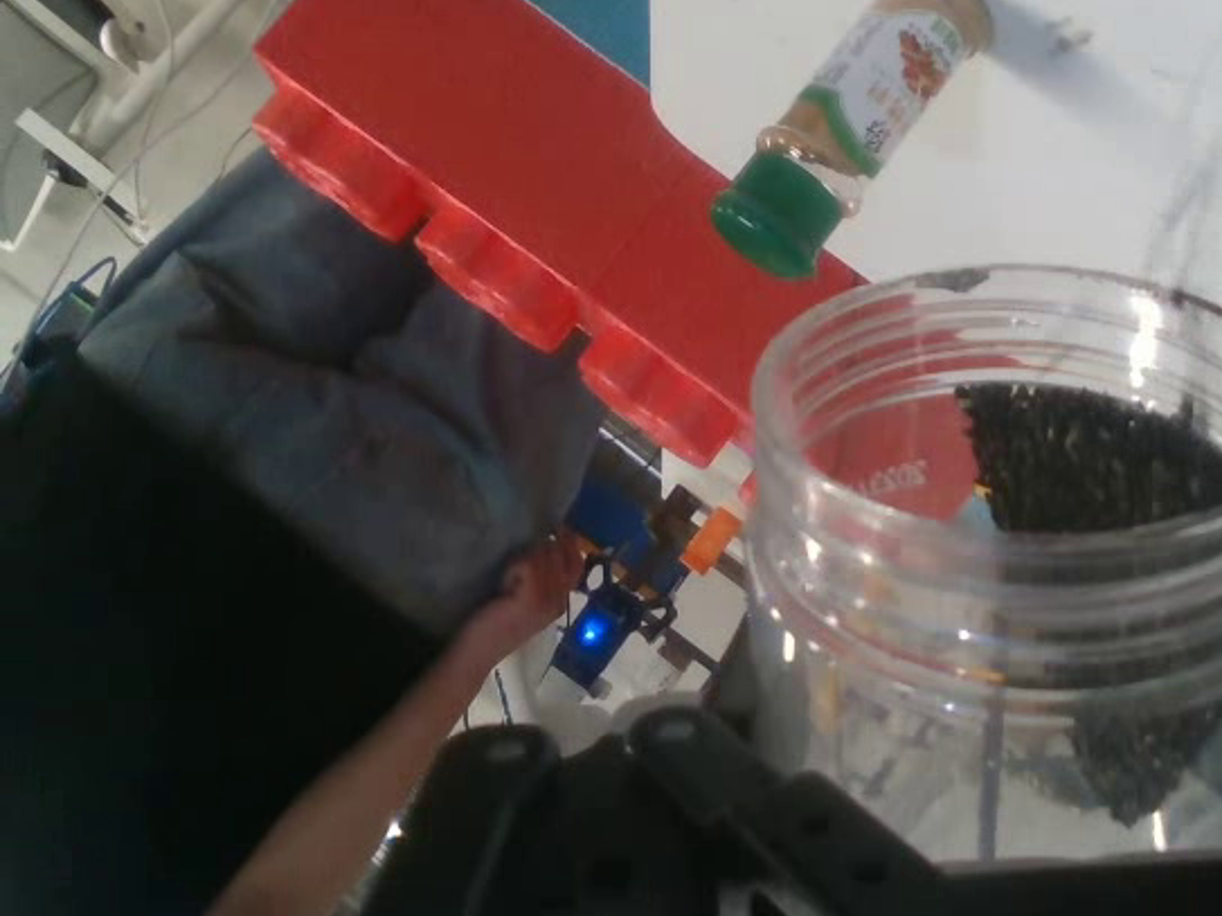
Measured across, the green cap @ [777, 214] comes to 0.032 m.
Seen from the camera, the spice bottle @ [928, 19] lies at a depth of 0.403 m.
